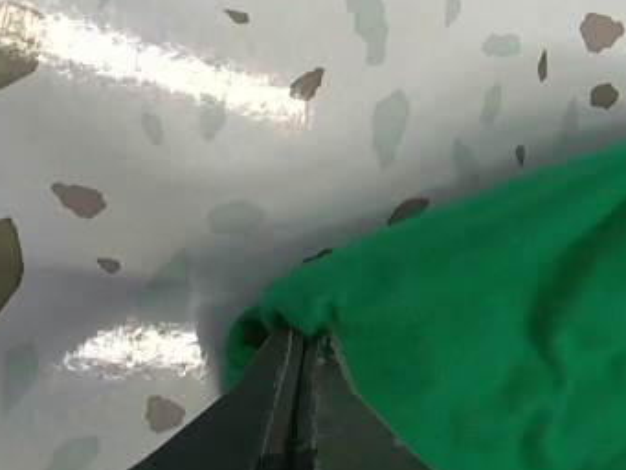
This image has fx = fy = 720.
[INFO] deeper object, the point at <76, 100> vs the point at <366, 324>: the point at <366, 324>
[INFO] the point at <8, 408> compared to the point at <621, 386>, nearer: the point at <8, 408>
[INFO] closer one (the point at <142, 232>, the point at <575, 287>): the point at <142, 232>
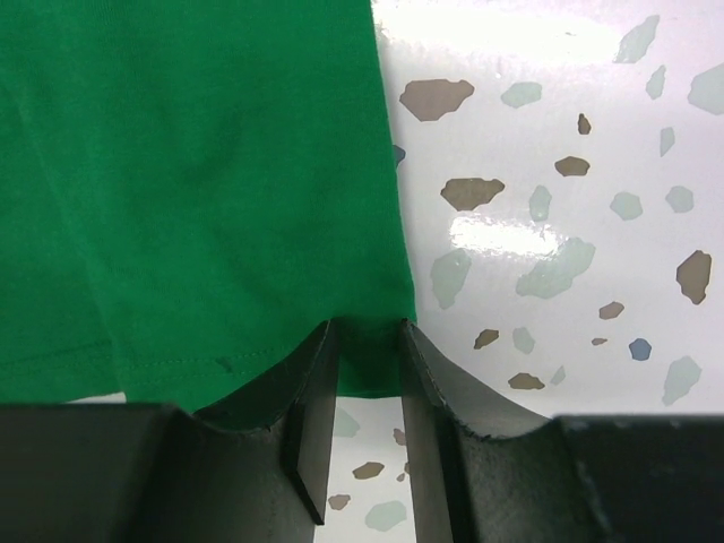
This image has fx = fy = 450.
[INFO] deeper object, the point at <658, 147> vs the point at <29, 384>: the point at <29, 384>
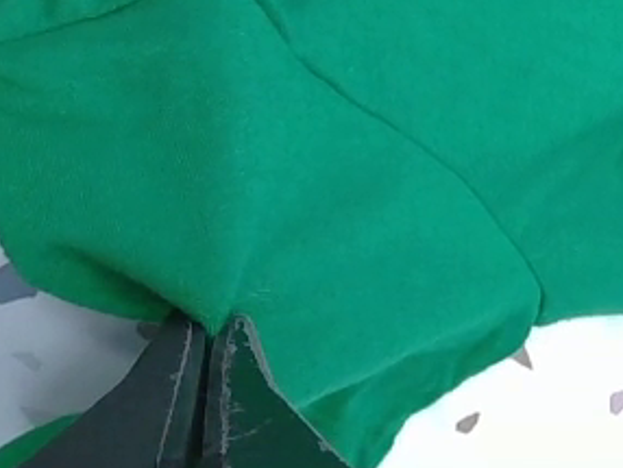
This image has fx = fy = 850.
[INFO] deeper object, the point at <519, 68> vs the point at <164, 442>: the point at <519, 68>
